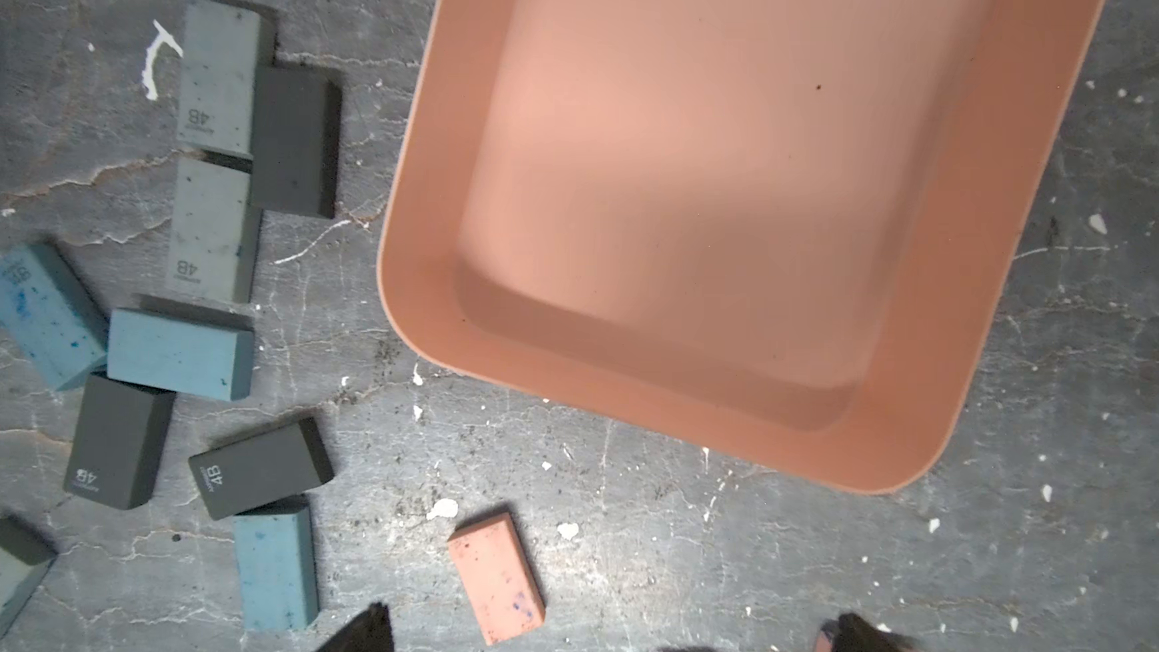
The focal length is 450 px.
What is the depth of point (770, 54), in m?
0.169
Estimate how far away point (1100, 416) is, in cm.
19.3
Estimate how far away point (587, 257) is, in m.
0.174
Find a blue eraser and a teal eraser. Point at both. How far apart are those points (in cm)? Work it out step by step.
Blue eraser: at (170, 353), depth ≈ 16.3 cm
Teal eraser: at (273, 531), depth ≈ 17.2 cm
Difference across the image ≈ 7.0 cm
Depth difference = 17.2 − 16.3 = 0.9 cm
Total distance = √(difference across the image² + depth difference²) = √(7.0² + 0.9²) = 7.1 cm
